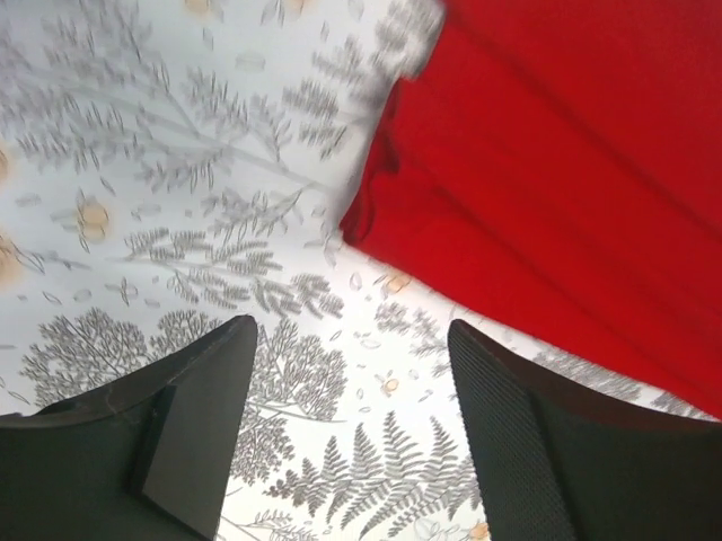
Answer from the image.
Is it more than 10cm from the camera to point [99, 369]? yep
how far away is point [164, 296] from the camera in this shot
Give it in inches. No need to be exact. About 8in from the camera.
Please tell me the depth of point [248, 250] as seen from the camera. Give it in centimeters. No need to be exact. That's 21cm.
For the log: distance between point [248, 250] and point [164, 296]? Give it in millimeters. Roughly 45mm in a straight line.
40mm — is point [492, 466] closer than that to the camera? nope
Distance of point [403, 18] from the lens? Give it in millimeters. It's 191mm away.
